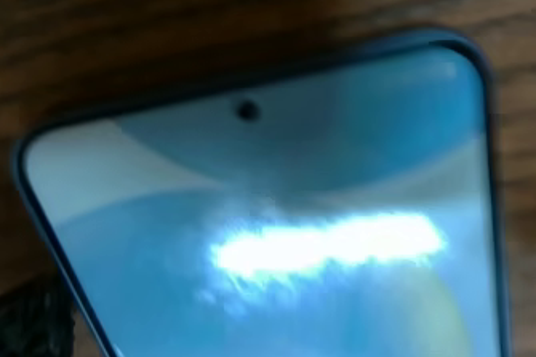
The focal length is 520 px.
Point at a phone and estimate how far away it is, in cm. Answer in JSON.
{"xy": [264, 207], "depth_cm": 8.7}
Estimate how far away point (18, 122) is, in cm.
8.5
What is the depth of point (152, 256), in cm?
9.0
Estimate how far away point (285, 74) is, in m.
0.083
